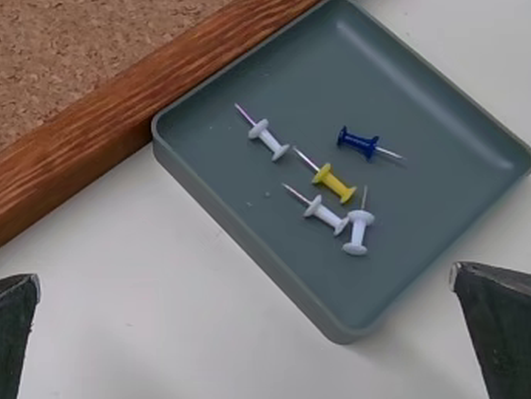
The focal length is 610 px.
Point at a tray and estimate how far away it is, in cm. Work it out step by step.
Position in the image: (429, 88)
Edge pixels: (244, 54), (441, 255)
Span in pixels = sqrt((441 - 244)^2 + (255 - 54)^2) = 281 px
Physical span: about 9.0 cm
Distance from the camera = focal length * physical span / span in pixels = 610 * 9.0 / 281 = 19.5 cm
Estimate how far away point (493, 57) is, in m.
0.225
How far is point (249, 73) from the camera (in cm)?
20.3
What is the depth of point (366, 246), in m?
0.186
